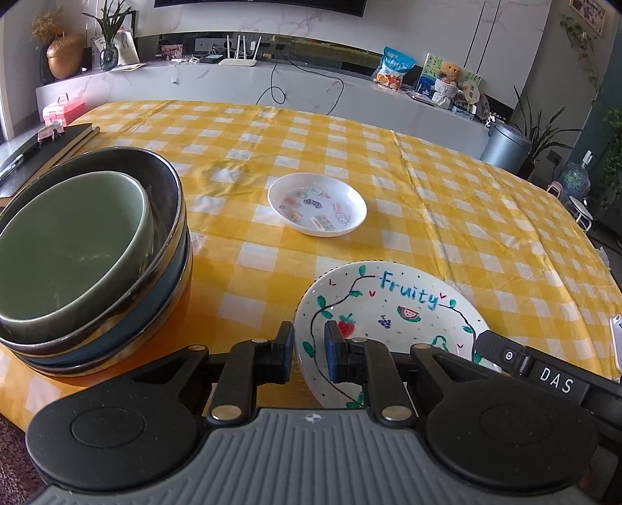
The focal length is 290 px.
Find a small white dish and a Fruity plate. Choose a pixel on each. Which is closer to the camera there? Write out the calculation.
Small white dish: at (316, 204), depth ≈ 28.1 cm
Fruity plate: at (393, 304), depth ≈ 20.0 cm
Depths: 20.0 < 28.1
Closer: Fruity plate
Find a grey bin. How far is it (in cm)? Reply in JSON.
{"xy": [506, 149], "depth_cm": 120.0}
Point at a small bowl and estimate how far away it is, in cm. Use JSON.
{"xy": [74, 249], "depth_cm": 12.1}
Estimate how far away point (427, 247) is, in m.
0.275
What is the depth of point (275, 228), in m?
0.251
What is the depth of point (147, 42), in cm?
121.6
